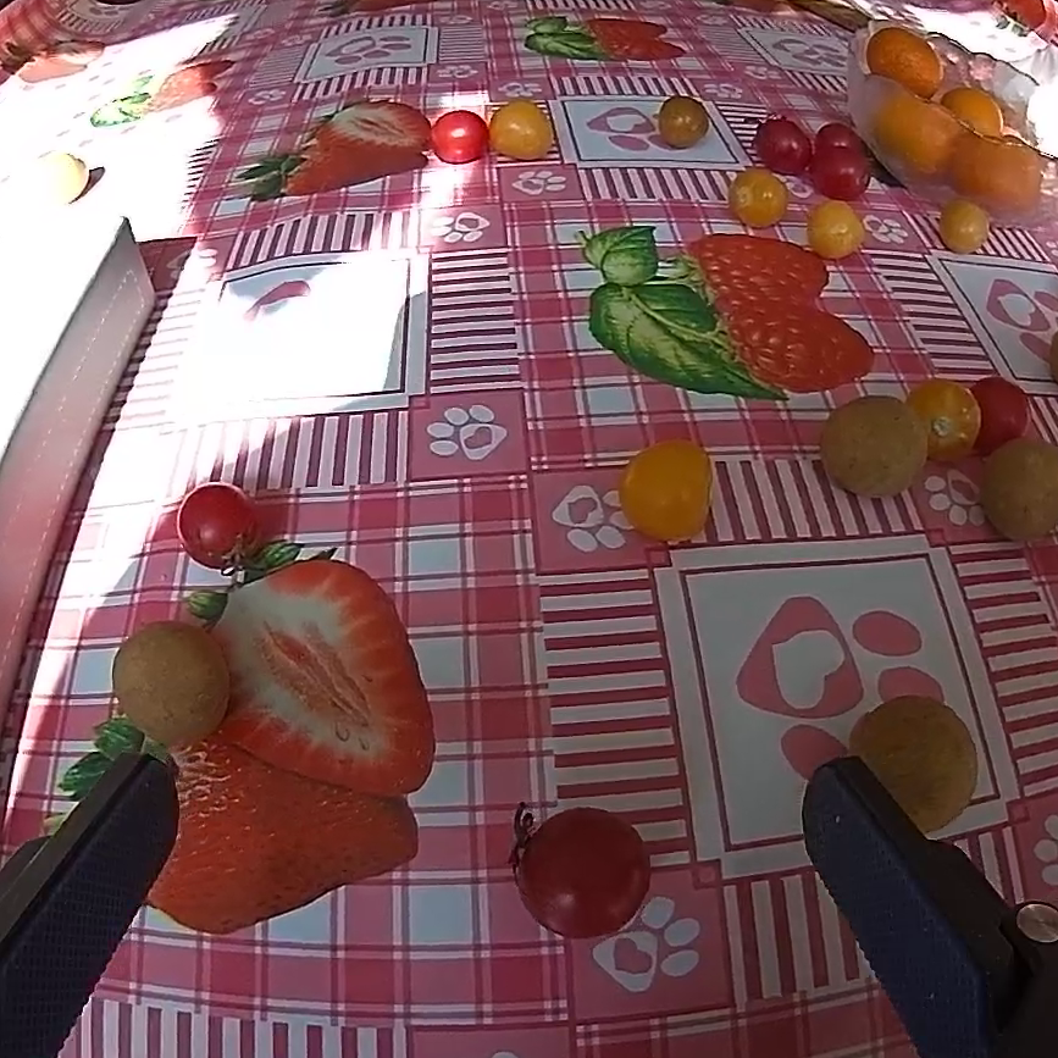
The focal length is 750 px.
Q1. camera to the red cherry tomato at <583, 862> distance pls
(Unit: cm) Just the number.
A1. 12.0

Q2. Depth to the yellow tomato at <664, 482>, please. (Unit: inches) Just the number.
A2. 6.1

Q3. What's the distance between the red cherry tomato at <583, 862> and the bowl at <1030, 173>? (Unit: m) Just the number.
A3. 0.272

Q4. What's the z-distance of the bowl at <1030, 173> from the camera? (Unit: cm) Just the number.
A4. 19.6

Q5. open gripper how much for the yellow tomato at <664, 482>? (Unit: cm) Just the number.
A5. 1.9

